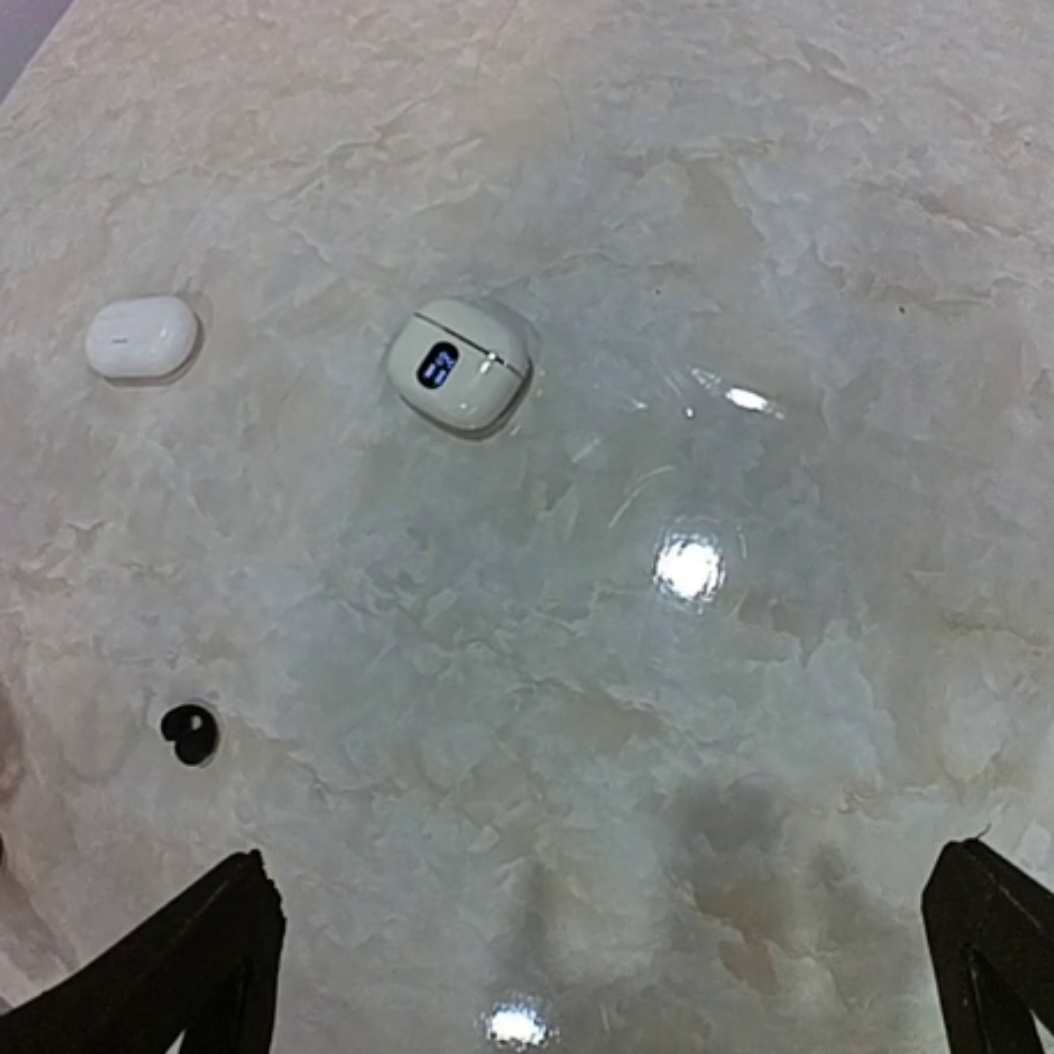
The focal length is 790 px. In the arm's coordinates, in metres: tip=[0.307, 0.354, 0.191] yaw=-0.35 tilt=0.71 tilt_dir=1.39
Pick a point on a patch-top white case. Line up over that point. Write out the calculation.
Patch-top white case: at (459, 364)
Going straight down, the gripper lands at: (674, 780)
Error right in the picture ≈ -0.074 m
Error up in the picture ≈ 0.152 m
Picture right, in the arm's axes = (cos(yaw), sin(yaw)) = (cos(-0.35), sin(-0.35)) = (0.939, -0.343)
Picture up, in the arm's axes = (-sin(yaw), cos(yaw)) = (0.343, 0.939)
Move = error right × picture right + error up × picture up = -0.074 × (0.939, -0.343) + 0.152 × (0.343, 0.939) = (-0.017, 0.168) m
Target = tip + move = (0.307, 0.354) + (-0.017, 0.168) = (0.290, 0.522) m
Distance to move = √((-0.017)² + 0.168²) = 0.169 m
Lined up before the move (within 0.02 m)? 0.169 ≥ 0.02, so no
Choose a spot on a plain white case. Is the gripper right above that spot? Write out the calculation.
Plain white case: at (143, 337)
Going straight down, the gripper lands at: (674, 780)
Error right in the picture ≈ -0.235 m
Error up in the picture ≈ 0.189 m
Picture right, in the arm's axes = (cos(yaw), sin(yaw)) = (cos(-0.35), sin(-0.35)) = (0.939, -0.343)
Picture up, in the arm's axes = (-sin(yaw), cos(yaw)) = (0.343, 0.939)
Move = error right × picture right + error up × picture up = -0.235 × (0.939, -0.343) + 0.189 × (0.343, 0.939) = (-0.156, 0.258) m
Target = tip + move = (0.307, 0.354) + (-0.156, 0.258) = (0.151, 0.612) m
Distance to move = √((-0.156)² + 0.258²) = 0.301 m
Lined up (within 0.02 m)? 0.301 ≥ 0.02, so no
